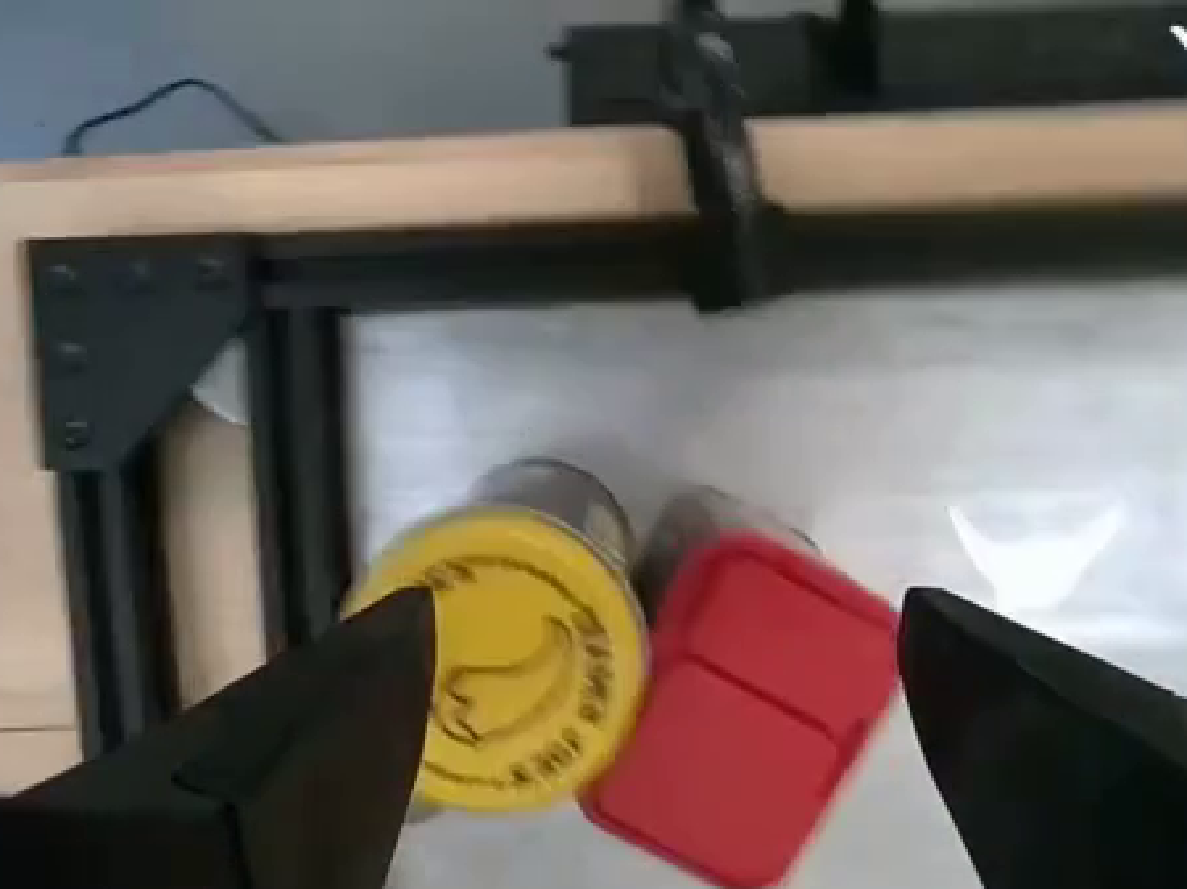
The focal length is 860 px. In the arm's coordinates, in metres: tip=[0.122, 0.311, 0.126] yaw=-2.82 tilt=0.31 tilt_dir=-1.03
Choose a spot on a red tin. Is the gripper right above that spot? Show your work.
Red tin: pixel (739, 710)
Spot straight below the gripper: (673, 563)
Offset right in the image ≈ 0.013 m
Offset up in the image ≈ -0.028 m
Image right, in the arm's axes = (cos(yaw), sin(yaw)) = (cos(-2.82), sin(-2.82)) = (-0.949, -0.316)
Image up, in the arm's axes = (-sin(yaw), cos(yaw)) = (0.316, -0.949)
Move = offset right · image right + offset up · image up = 0.013 · (-0.949, -0.316) + (-0.028) · (0.316, -0.949) = (-0.021, 0.022) m
New position = tip + move = (0.122, 0.311) + (-0.021, 0.022) = (0.101, 0.333) m
Length of the move = √((-0.021)² + 0.022²) = 0.030 m
Lined up (within 0.02 m)? 0.030 ≥ 0.02, so no
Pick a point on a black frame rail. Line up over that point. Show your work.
Black frame rail: pixel (307, 502)
Spot straight below the gripper: (673, 563)
Offset right in the image ≈ -0.099 m
Offset up in the image ≈ 0.009 m
Image right, in the arm's axes = (cos(yaw), sin(yaw)) = (cos(-2.82), sin(-2.82)) = (-0.949, -0.316)
Image up, in the arm's axes = (-sin(yaw), cos(yaw)) = (0.316, -0.949)
Move = offset right · image right + offset up · image up = -0.099 · (-0.949, -0.316) + 0.009 · (0.316, -0.949) = (0.097, 0.023) m
New position = tip + move = (0.122, 0.311) + (0.097, 0.023) = (0.219, 0.334) m
Length of the move = √(0.097² + 0.023²) = 0.100 m
Lined up to begin with (within 0.02 m)? 0.100 ≥ 0.02, so no
